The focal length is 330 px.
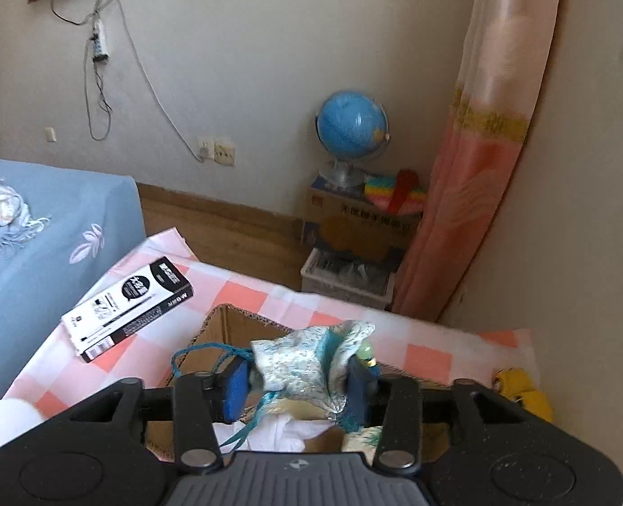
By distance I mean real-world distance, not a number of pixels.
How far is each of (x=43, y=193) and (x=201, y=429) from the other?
3.010 feet

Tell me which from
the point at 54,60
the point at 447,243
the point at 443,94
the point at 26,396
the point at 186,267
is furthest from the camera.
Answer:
the point at 54,60

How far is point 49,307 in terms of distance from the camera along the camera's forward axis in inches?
22.47

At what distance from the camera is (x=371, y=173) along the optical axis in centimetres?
109.1

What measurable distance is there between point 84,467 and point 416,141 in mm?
1115

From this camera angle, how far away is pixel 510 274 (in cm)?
53.0

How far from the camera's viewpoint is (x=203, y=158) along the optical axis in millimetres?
1273

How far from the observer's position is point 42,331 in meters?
0.551

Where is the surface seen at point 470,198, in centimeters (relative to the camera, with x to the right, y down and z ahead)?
(33.6, -12.0, 65.2)

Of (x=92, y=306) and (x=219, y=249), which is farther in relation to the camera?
(x=219, y=249)

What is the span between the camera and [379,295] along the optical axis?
1.017 m

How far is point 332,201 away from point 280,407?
763mm

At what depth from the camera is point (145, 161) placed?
1355mm

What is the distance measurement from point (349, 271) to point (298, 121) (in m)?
0.531

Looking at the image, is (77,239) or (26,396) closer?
(26,396)

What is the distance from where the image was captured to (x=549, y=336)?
34.4 cm

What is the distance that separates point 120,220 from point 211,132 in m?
0.598

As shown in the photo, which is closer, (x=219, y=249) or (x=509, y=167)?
(x=509, y=167)

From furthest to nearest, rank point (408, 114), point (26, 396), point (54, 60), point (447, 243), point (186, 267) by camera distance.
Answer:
point (54, 60), point (408, 114), point (447, 243), point (186, 267), point (26, 396)

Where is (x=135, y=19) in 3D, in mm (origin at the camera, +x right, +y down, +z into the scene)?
(-660, -929, 932)

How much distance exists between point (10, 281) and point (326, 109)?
2.875 feet

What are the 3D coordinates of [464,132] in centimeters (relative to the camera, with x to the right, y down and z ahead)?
(29.7, -23.9, 57.9)

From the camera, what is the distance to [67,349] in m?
0.294
